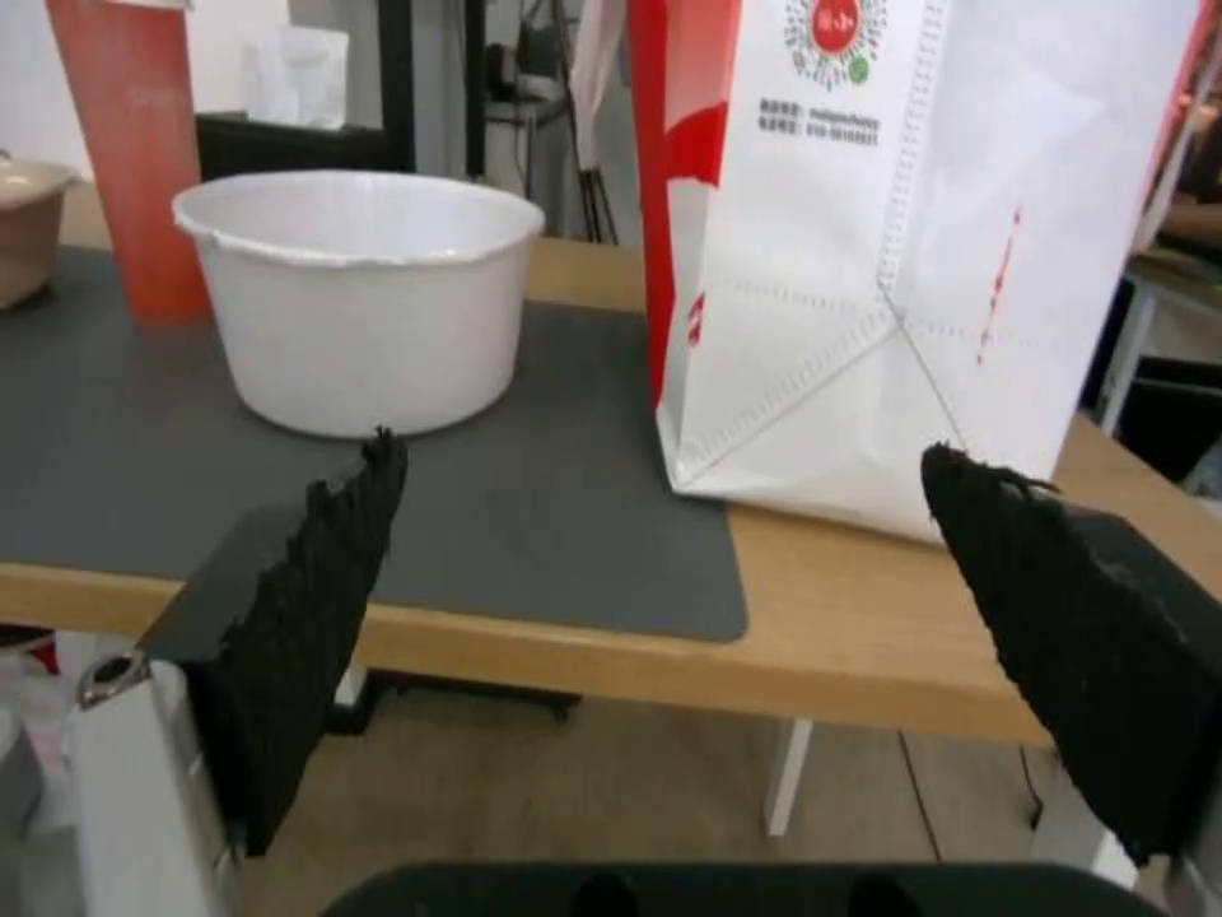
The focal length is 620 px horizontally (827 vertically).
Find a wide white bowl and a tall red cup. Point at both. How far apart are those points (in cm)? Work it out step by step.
Wide white bowl: at (362, 293), depth ≈ 33.4 cm
Tall red cup: at (127, 154), depth ≈ 44.3 cm
Difference across the image ≈ 23.5 cm
Depth difference = 44.3 - 33.4 = 10.9 cm
Straight-line distance = √(difference across the image² + depth difference²) = √(23.5² + 10.9²) = 25.9 cm
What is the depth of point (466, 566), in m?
0.308
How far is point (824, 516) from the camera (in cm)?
35.8
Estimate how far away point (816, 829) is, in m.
1.217
